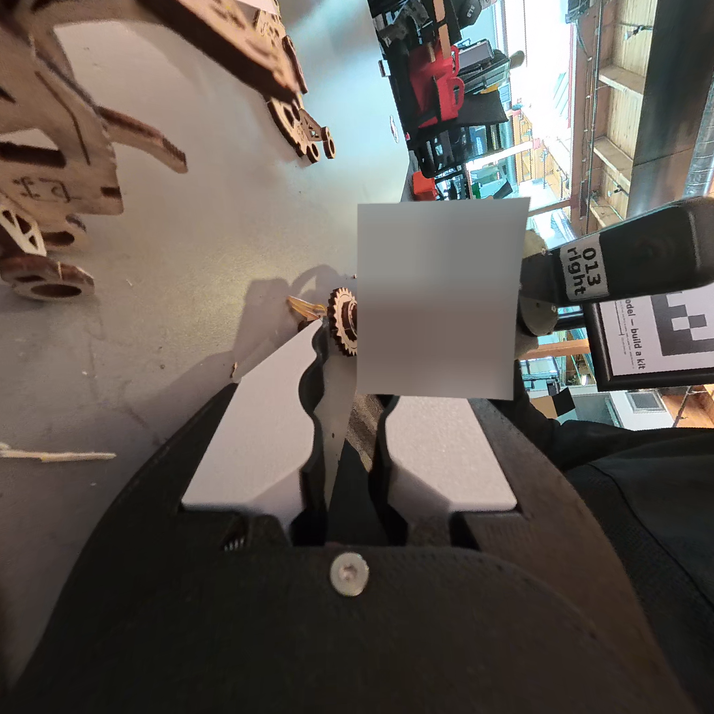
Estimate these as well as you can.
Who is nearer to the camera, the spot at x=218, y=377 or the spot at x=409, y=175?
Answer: spot at x=218, y=377
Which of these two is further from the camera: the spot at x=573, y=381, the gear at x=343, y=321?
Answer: spot at x=573, y=381
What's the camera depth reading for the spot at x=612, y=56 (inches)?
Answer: 192.5
